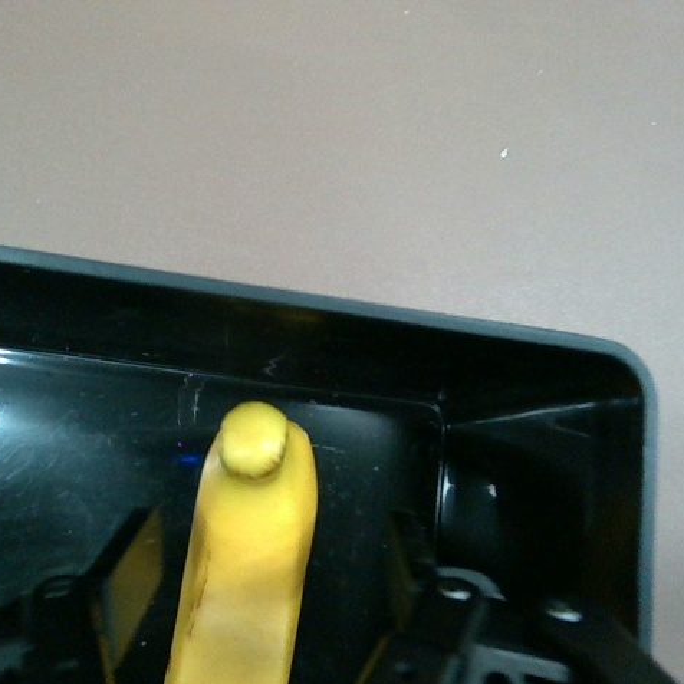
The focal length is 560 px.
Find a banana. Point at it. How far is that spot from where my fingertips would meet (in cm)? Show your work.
Where the fingertips would meet: pixel (272, 561), depth ≈ 16.4 cm
Banana: pixel (253, 546), depth ≈ 14.9 cm
Forward = object depth - fingertip depth = 14.9 - 16.4 = -1.5 cm
Right of the fingertips ≈ -0.4 cm
Down from the fingertips ≈ -1.0 cm
Straight-line distance = sqrt(forward^2 + right^2 + down^2) = sqrt((-1.5)^2 + (-0.4)^2 + (-1.0)^2) = 1.8 cm
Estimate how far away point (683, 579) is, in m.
0.229
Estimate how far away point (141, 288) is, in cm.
11.7
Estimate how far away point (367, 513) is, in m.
0.214
